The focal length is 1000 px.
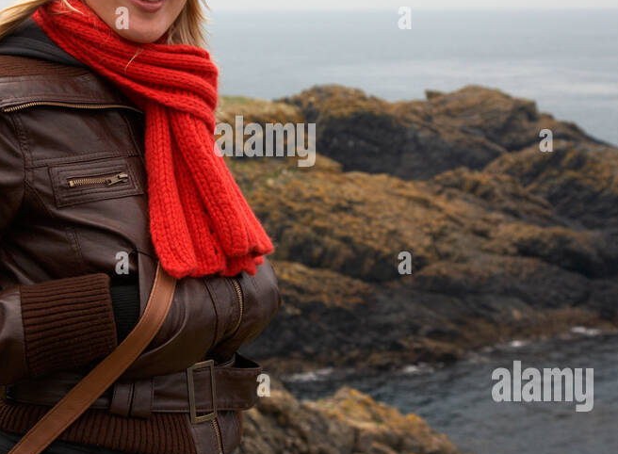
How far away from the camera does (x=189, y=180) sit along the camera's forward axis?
279 cm

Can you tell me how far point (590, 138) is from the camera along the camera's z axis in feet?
199

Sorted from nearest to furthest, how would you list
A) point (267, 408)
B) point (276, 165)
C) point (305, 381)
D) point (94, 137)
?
point (94, 137) < point (267, 408) < point (305, 381) < point (276, 165)

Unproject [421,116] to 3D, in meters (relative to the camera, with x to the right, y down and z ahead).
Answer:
(5.81, -5.74, 51.99)

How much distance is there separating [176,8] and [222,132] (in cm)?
139

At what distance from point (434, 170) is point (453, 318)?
1206cm

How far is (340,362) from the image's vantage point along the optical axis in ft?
121

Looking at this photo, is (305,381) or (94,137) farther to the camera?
(305,381)

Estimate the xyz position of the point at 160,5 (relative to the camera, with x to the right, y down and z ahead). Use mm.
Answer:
(-417, -624, 2781)

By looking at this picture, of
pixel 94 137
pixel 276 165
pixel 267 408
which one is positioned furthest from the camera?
pixel 276 165

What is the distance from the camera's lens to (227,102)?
136ft

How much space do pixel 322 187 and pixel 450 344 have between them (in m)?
8.39

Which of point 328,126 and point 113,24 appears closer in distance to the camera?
point 113,24

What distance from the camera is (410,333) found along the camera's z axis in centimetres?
3879

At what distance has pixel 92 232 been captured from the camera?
2.55 metres

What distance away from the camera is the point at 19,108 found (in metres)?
2.46

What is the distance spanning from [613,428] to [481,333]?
681 centimetres

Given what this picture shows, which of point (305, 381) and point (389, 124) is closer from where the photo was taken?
point (305, 381)

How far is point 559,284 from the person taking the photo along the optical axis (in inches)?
1688

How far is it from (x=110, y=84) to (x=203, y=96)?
0.29 meters

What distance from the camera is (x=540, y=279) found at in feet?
141

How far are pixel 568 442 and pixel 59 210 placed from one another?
32918mm

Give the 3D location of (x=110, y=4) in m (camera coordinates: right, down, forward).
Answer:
(-0.55, -0.62, 2.73)
